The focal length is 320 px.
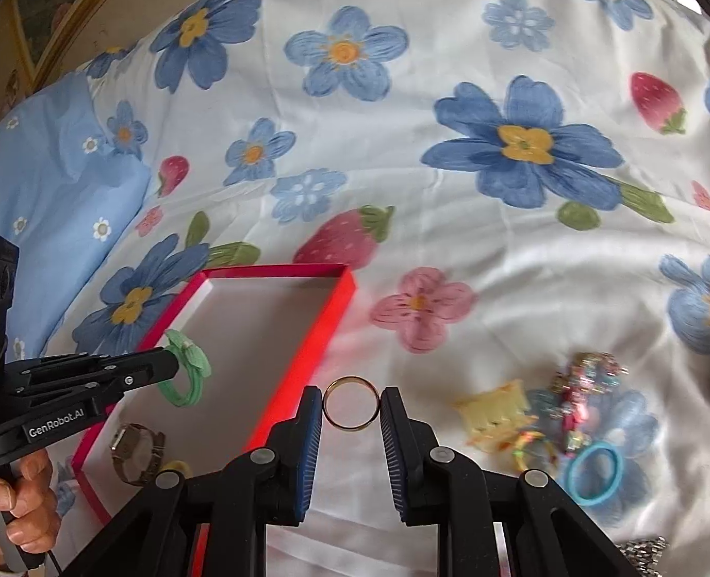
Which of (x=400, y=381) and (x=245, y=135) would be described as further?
(x=245, y=135)

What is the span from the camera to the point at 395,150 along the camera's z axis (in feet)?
1.384

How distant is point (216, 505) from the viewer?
51 millimetres

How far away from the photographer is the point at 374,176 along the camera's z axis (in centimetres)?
39.8

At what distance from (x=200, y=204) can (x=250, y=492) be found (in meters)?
0.541

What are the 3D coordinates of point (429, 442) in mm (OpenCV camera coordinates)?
(22, 43, 81)

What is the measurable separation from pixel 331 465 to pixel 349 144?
0.430 meters

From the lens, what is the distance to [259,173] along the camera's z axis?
1.585 feet

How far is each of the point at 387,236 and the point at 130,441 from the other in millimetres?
322

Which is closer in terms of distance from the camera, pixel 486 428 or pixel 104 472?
pixel 486 428

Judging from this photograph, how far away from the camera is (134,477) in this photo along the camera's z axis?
18.9 cm

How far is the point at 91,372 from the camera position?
0.481ft

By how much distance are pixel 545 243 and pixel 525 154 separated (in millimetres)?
189

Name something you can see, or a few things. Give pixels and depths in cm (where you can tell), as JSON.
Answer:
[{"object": "beaded bracelet", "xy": [584, 378]}, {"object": "hair tie", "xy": [186, 372]}, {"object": "box", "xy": [326, 331], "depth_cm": 23.5}, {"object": "silver chain", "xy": [642, 552]}, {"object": "gold ring", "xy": [350, 401]}, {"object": "blue pillow", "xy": [32, 207]}]

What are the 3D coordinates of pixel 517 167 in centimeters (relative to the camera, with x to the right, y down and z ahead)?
(20.4, -15.5, 34.1)

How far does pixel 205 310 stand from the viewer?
33.9cm

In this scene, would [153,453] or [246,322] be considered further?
[246,322]

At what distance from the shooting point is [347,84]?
41.1cm
